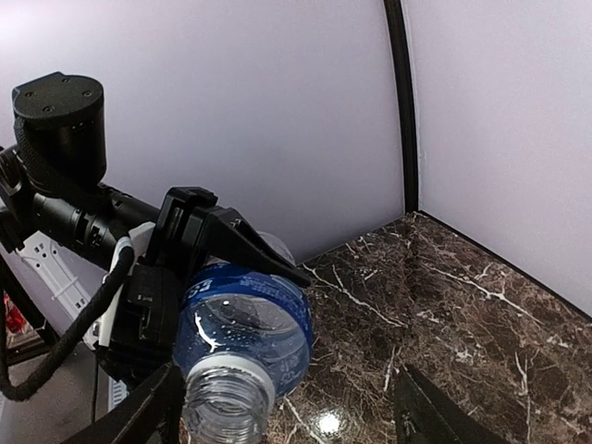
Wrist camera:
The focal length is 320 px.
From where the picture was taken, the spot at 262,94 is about 588 millimetres away.
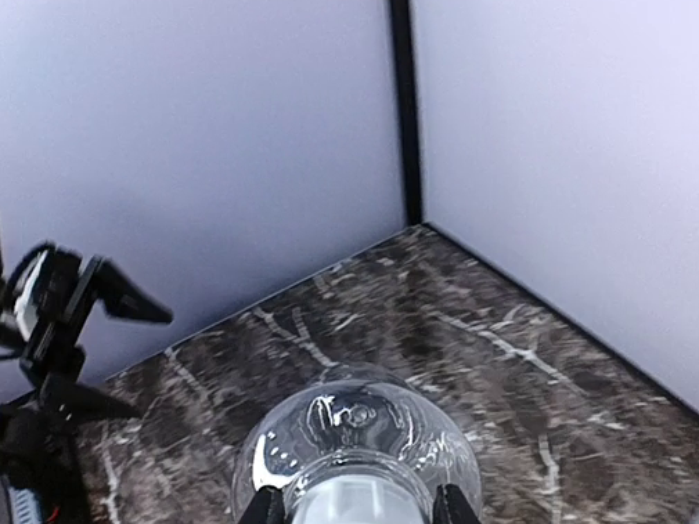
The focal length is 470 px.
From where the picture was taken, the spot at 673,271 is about 489 millimetres away.
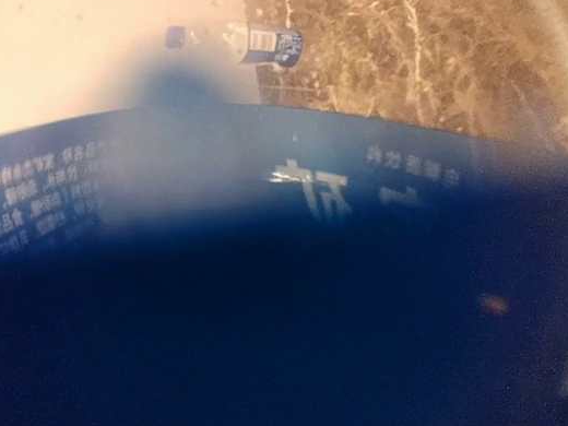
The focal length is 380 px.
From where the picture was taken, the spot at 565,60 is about 236 millimetres away.
